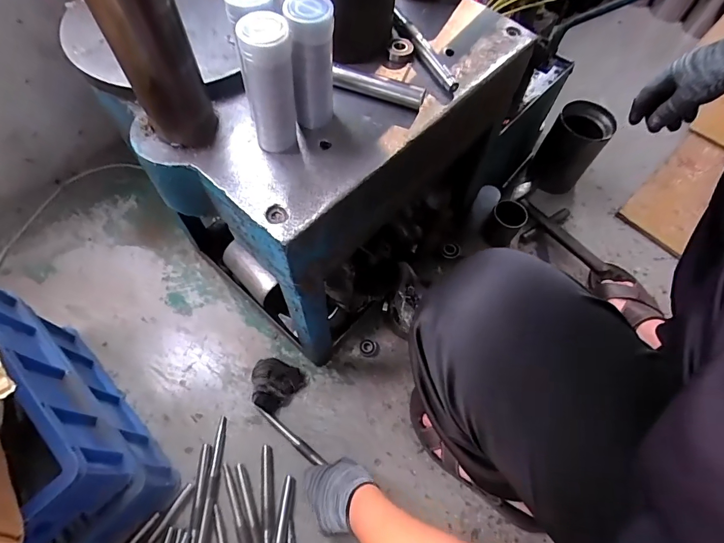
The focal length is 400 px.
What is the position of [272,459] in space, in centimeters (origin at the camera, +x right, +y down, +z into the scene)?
(-15.1, 31.8, 68.2)

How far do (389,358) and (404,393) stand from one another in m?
0.073

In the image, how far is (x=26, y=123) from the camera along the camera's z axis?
0.843 metres

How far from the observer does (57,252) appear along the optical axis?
86.4 cm

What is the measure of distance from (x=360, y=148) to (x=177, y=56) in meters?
0.190

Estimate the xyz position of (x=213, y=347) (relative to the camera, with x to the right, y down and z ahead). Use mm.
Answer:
(-288, 148, 779)

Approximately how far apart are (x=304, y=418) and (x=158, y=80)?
574 millimetres

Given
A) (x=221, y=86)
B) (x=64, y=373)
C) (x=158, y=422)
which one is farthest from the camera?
(x=158, y=422)

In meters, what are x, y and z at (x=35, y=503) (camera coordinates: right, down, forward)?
(-0.330, 0.234, 0.406)

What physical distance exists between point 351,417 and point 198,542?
0.968 feet

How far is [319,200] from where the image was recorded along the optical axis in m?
0.400

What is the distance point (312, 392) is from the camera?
74.4 cm

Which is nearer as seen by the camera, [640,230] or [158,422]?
[158,422]

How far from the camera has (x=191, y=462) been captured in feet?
2.240

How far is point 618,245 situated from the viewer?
92.2cm

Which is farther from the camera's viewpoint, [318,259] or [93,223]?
[93,223]

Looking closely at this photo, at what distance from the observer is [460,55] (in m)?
0.513

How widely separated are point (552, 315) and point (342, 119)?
0.299 m

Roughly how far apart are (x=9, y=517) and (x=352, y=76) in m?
0.553

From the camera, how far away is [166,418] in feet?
2.347

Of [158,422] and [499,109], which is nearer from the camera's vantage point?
[499,109]

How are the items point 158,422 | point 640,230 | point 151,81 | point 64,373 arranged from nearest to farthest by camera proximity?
point 151,81 < point 64,373 < point 158,422 < point 640,230

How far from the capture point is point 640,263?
35.65 inches
